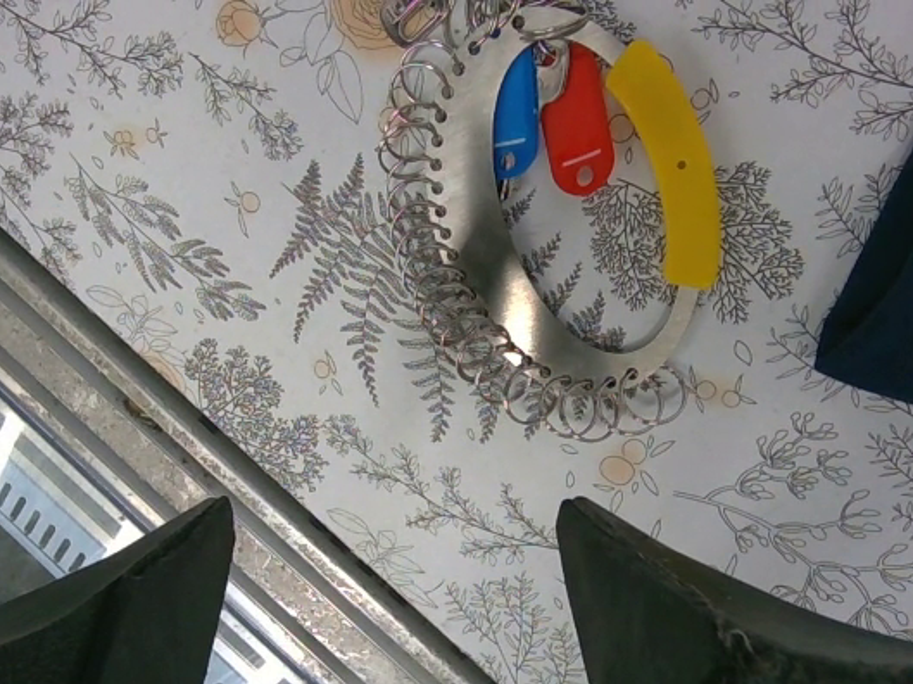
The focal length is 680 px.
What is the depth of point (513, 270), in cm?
24.7
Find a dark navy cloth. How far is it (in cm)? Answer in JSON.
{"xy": [882, 337], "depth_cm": 19.8}
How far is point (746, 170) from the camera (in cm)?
21.9
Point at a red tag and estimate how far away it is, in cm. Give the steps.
Location: (575, 120)
Edge pixels: (542, 125), (607, 114)
Size in the image = sqrt((607 - 542)^2 + (125 - 114)^2) = 66 px
Real size ≈ 2.1 cm
Depth = focal length * real size / size in the image = 680 * 2.1 / 66 = 21.6 cm
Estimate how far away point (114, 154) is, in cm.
28.7
